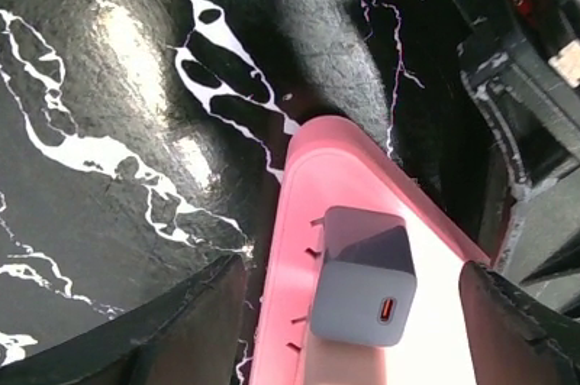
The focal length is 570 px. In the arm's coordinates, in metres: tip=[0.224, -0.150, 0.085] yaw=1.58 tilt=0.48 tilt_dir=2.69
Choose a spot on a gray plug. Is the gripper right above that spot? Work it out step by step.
Gray plug: at (366, 288)
Spot straight below the gripper: (342, 245)
Gap right in the image: about 0.005 m
Gap up in the image: about -0.010 m
Image right, in the arm's axes = (cos(yaw), sin(yaw)) = (cos(1.58), sin(1.58)) = (-0.009, 1.000)
Image up, in the arm's axes = (-sin(yaw), cos(yaw)) = (-1.000, -0.009)
Move = gap right * image right + gap up * image up = 0.005 * (-0.009, 1.000) + (-0.010) * (-1.000, -0.009) = (0.010, 0.005) m
Goal = tip + move = (0.224, -0.150) + (0.010, 0.005) = (0.234, -0.145) m
Distance to move = sqrt(0.010^2 + 0.005^2) = 0.011 m
Lined up (within 0.02 m)? 0.011 < 0.02, so yes
